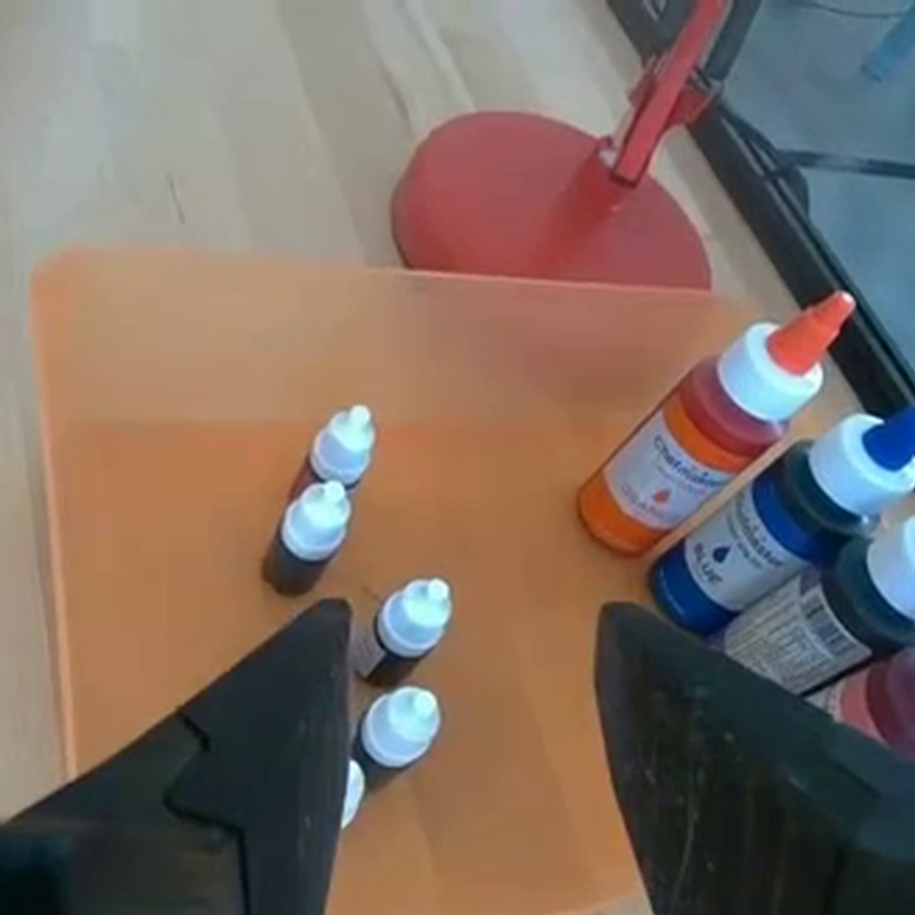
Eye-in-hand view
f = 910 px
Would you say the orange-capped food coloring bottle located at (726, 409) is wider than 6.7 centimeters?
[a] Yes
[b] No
b

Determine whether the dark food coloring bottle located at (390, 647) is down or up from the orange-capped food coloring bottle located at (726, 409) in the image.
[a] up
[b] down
b

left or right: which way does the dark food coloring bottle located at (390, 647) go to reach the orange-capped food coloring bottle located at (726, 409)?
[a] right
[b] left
a

